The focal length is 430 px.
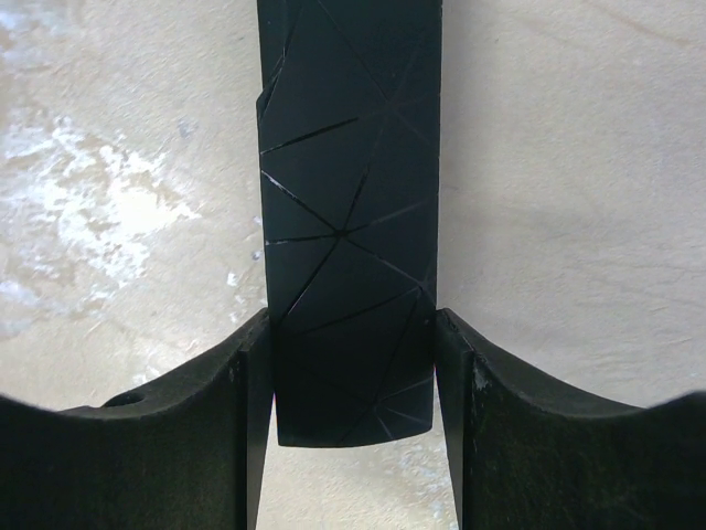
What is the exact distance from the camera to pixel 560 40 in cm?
15.0

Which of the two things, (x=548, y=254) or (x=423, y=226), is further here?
(x=548, y=254)

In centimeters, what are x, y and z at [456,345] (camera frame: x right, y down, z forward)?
(2.5, 1.9, 11.3)

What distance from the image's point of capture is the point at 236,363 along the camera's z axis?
0.095 meters

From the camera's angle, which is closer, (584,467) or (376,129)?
(584,467)

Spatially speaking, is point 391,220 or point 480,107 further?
point 480,107

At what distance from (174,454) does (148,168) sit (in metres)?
0.132

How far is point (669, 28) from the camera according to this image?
5.81 inches

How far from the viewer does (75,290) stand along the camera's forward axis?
17.6 cm

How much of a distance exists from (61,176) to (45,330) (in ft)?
0.216

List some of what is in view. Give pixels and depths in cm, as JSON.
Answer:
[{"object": "black oblong case", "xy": [348, 221], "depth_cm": 13.1}]

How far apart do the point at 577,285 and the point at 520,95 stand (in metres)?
0.075

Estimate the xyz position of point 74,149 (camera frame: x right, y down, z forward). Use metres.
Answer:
(-0.109, -0.046, 0.164)

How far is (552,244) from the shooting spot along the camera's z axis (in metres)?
0.165

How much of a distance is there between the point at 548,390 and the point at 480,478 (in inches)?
1.05

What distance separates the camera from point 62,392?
0.187 meters

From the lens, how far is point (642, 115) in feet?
0.505

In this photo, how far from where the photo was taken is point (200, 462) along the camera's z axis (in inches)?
2.87
